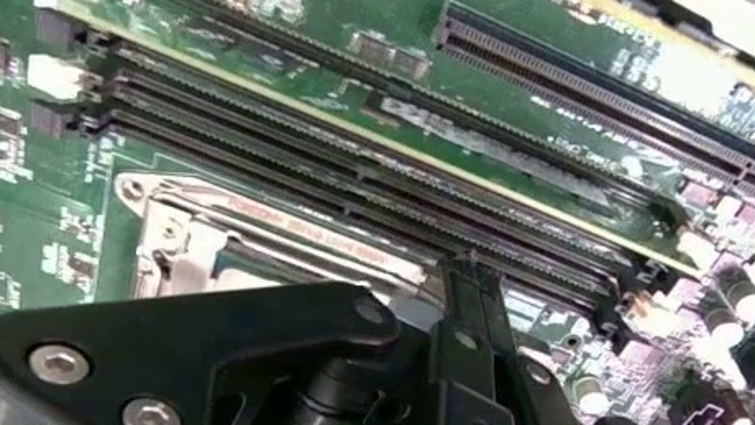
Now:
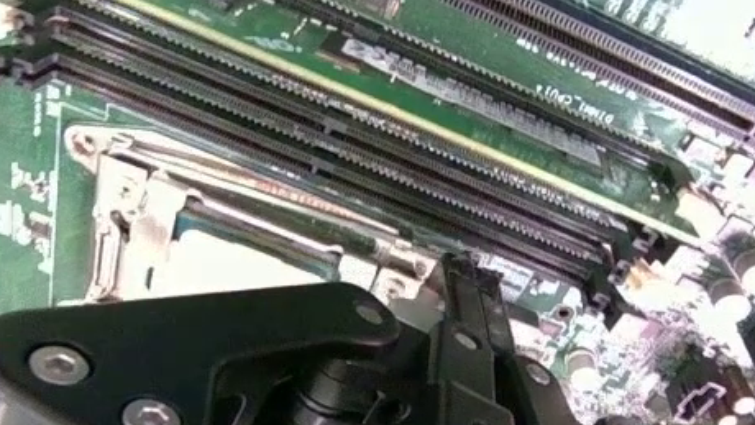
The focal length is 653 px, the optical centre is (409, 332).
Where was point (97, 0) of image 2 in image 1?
[155, 63]
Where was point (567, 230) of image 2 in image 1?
[576, 265]
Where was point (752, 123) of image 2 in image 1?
[740, 169]
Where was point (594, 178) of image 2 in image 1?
[603, 216]
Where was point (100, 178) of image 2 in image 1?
[146, 220]
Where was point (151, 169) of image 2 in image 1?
[194, 212]
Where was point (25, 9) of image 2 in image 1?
[95, 71]
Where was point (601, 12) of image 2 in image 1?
[606, 73]
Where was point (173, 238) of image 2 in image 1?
[211, 276]
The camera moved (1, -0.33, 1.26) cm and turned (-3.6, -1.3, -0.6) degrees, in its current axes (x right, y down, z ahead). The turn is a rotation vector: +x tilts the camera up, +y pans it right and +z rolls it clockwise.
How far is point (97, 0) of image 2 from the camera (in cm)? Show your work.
Match in image 1: (155, 63)
Lens distortion: small
With the camera's turn undone = (155, 63) rotated by (3.6, 1.3, 0.6) degrees = (168, 14)
Disparity in x = 168 - 97 = 71 px
Pixels from centre = 168 - 409 = -241 px
Depth = (focal length × move right - pixels from centre × move ahead) / disparity = (653 × 1 - (-241) × 1.26) / 71 = (653 - (-303.66)) / 71 = 956.66 / 71 = 13.5 cm
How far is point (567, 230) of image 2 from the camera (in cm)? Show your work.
Match in image 1: (576, 265)
Lens distortion: small
With the camera's turn undone = (576, 265) rotated by (3.6, 1.3, 0.6) degrees = (594, 225)
Disparity in x = 594 - 567 = 27 px
Pixels from centre = 594 - 409 = 185 px
Depth = (focal length × move right - pixels from centre × move ahead) / disparity = (653 × 1 - 185 × 1.26) / 27 = (653 - 233.1) / 27 = 419.9 / 27 = 15.6 cm
